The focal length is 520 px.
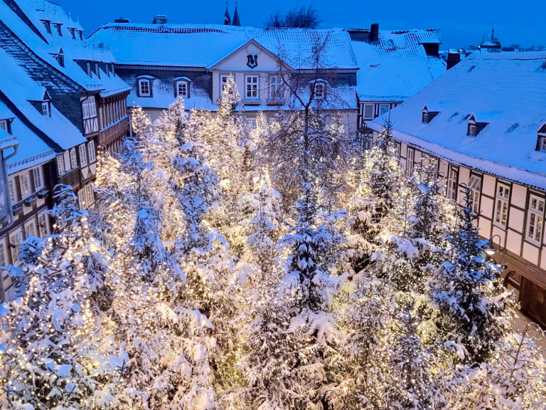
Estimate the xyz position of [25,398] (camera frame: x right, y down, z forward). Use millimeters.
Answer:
(-3671, 2878, 7718)

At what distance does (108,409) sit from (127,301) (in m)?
3.09

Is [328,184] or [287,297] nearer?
[287,297]

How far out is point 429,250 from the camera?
43.4 ft

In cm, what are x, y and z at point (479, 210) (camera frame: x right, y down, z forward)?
(849, 22, 2128)

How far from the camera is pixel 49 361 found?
25.2 ft

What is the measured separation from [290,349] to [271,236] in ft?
17.5

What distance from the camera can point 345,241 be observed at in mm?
13977

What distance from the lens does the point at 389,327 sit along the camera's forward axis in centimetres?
1146

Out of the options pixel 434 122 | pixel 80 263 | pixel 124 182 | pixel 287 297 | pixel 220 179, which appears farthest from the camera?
pixel 434 122

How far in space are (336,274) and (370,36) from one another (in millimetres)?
39438

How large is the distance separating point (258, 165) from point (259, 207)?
7590 mm

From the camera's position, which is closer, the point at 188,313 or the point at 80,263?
the point at 80,263

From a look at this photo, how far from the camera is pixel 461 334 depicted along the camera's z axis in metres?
11.1

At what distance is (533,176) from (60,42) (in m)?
28.0

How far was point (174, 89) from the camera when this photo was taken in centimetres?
4344

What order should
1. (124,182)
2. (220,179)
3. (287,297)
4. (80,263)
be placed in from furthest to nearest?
(220,179)
(124,182)
(287,297)
(80,263)

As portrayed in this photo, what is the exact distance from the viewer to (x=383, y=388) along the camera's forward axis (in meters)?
10.6

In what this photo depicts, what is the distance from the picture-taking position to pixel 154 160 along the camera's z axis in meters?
18.2

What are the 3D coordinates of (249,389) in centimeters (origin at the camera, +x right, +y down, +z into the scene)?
(-53, 425, 1198)

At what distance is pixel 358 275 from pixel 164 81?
33.1 m

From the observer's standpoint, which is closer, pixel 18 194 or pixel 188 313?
pixel 188 313

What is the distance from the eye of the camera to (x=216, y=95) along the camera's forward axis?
4299 centimetres
